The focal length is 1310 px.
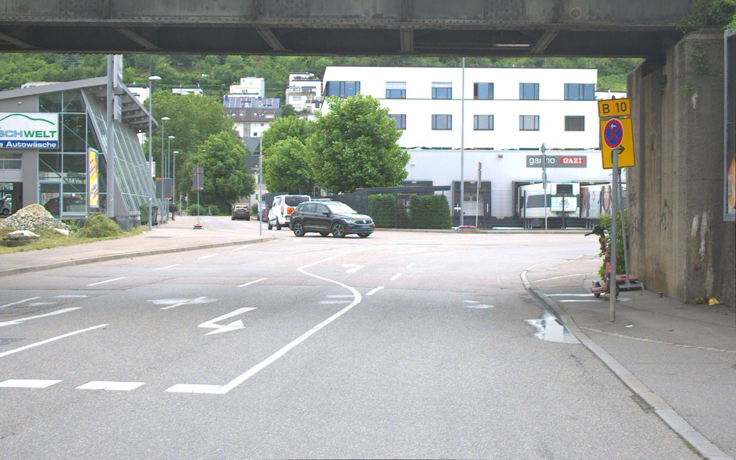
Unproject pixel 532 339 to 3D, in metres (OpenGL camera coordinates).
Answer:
(2.13, -1.45, -16.79)

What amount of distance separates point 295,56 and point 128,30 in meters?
4.07

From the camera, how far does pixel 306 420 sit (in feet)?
32.5

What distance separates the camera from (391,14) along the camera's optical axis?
21364 mm

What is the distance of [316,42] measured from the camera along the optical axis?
25426 millimetres

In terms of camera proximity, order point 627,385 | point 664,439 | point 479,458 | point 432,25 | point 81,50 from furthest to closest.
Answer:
point 81,50 > point 432,25 > point 627,385 > point 664,439 > point 479,458

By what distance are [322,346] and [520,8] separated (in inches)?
319

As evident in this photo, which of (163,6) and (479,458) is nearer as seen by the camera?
(479,458)

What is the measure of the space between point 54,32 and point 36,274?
753 cm

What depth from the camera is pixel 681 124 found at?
21.6m

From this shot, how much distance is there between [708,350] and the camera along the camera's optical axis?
49.4 ft

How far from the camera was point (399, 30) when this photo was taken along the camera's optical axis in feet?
70.1

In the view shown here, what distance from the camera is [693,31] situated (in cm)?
2113

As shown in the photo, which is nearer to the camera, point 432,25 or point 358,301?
point 432,25

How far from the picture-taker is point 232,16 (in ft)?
70.3

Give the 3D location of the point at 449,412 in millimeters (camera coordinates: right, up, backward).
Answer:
(655, -1456, -10268)

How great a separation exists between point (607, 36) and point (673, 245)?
485 centimetres

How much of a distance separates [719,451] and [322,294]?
16280 millimetres

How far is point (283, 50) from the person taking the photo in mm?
25305

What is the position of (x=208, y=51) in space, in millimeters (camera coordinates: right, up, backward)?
(-3040, 3344, -25410)

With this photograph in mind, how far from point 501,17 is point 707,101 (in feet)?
11.6

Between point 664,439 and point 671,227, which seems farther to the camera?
point 671,227

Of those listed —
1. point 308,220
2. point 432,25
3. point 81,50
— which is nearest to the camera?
point 432,25
